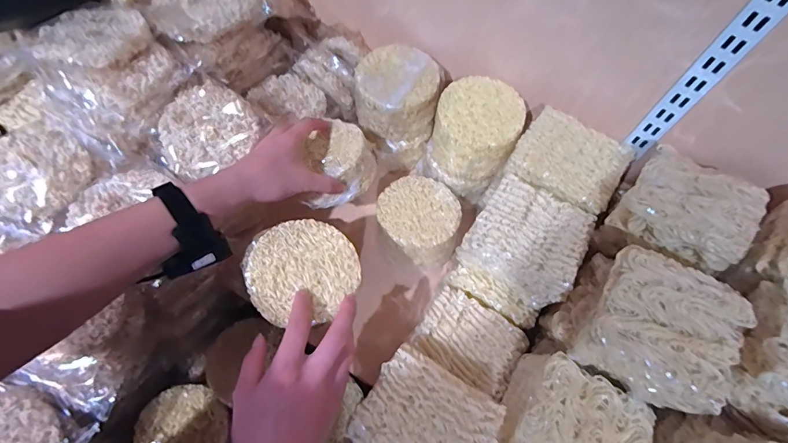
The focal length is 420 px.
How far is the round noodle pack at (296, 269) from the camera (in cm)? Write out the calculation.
Endpoints: (241, 270), (361, 270)
Real size ≈ 12.7 cm
Apparent size = 361 - 241 = 120 px
Depth = focal length × real size / apparent size = 420 × 12.7 / 120 = 44.5 cm
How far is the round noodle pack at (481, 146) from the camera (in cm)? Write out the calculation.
Endpoints: (500, 80), (445, 184)
Real size ≈ 16.8 cm
Apparent size = √((500 - 445)² + (184 - 80)²) = 118 px
Depth = focal length × real size / apparent size = 420 × 16.8 / 118 = 59.8 cm
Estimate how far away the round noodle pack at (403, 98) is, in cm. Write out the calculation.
Endpoints: (398, 44), (398, 141)
Real size ≈ 14.1 cm
Apparent size = 141 - 44 = 97 px
Depth = focal length × real size / apparent size = 420 × 14.1 / 97 = 61.1 cm
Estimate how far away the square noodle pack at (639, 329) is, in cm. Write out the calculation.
Endpoints: (553, 315), (730, 393)
Real size ≈ 18.5 cm
Apparent size = √((730 - 553)² + (393 - 315)²) = 193 px
Depth = focal length × real size / apparent size = 420 × 18.5 / 193 = 40.3 cm
